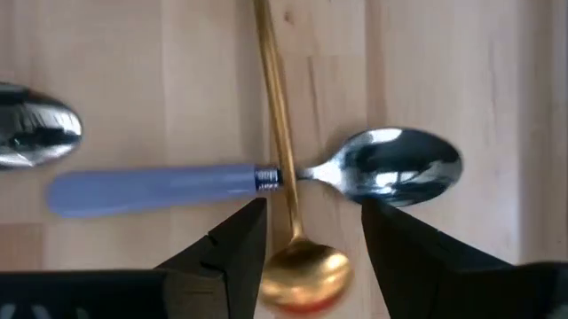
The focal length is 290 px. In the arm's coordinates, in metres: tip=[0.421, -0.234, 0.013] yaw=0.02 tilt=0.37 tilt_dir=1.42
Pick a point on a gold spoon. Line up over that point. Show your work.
Gold spoon: at (308, 273)
Where the gripper would land: (310, 202)
Gap right in the image: about -0.004 m
Gap up in the image: about -0.026 m
Image right, in the arm's axes = (cos(yaw), sin(yaw)) = (cos(0.02), sin(0.02)) = (1.000, 0.020)
Image up, in the arm's axes = (-sin(yaw), cos(yaw)) = (-0.020, 1.000)
Move = gap right * image right + gap up * image up = -0.004 * (1.000, 0.020) + (-0.026) * (-0.020, 1.000) = (-0.003, -0.026) m
New position = tip + move = (0.421, -0.234) + (-0.003, -0.026) = (0.418, -0.260) m
Distance to move = sqrt((-0.003)^2 + (-0.026)^2) = 0.026 m
Lined up already (within 0.02 m)? 0.026 >= 0.02, so no
